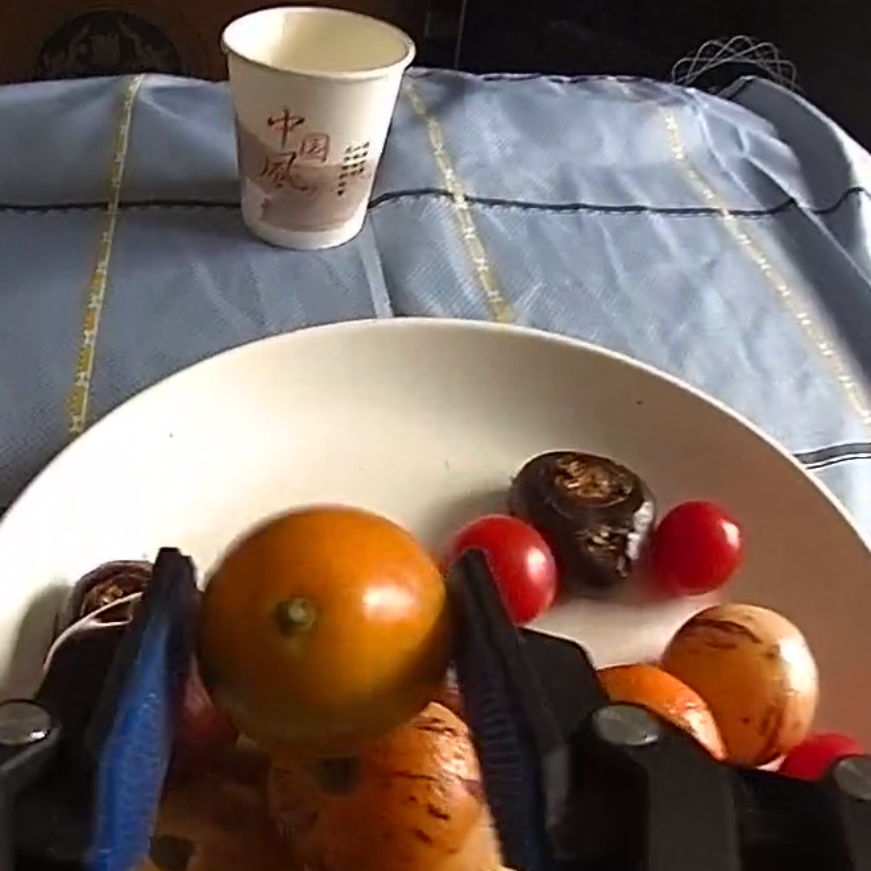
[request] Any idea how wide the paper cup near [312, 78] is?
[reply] 60 millimeters
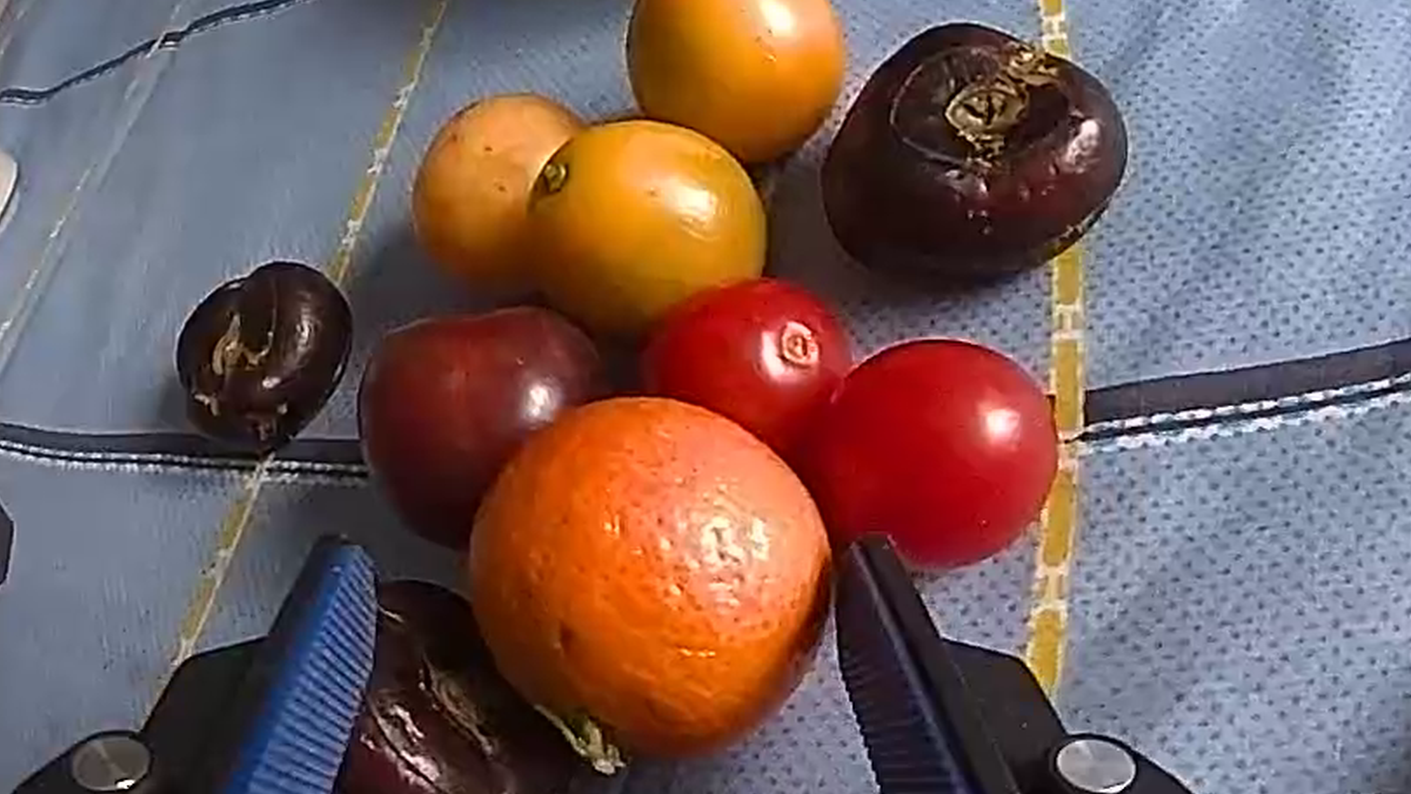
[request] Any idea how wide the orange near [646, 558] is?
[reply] 42 millimeters
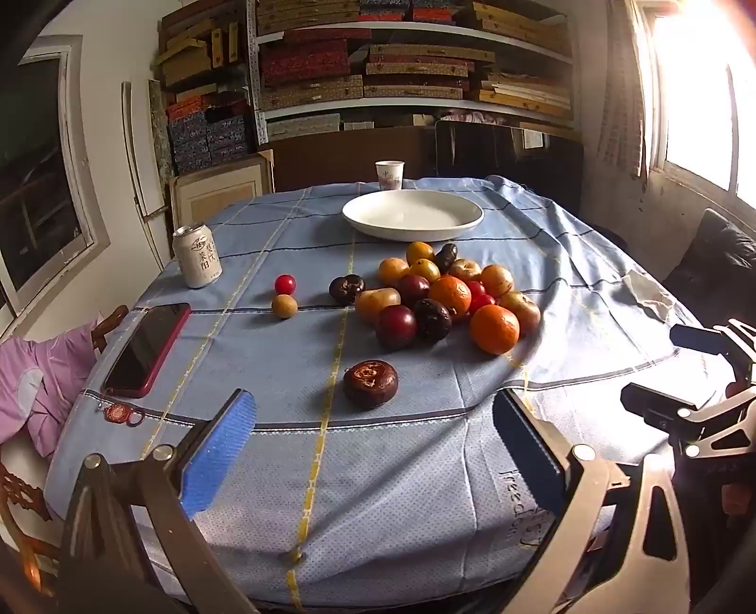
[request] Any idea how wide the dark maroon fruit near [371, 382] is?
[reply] 41 millimeters
